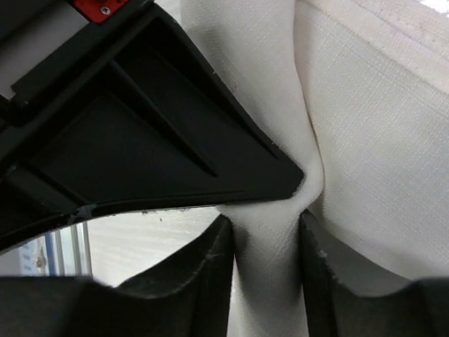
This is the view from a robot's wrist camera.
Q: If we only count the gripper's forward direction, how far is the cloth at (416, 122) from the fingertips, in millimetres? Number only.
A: 10
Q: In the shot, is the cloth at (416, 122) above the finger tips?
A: yes
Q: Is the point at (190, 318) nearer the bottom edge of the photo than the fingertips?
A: yes
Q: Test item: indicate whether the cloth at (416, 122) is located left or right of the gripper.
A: right
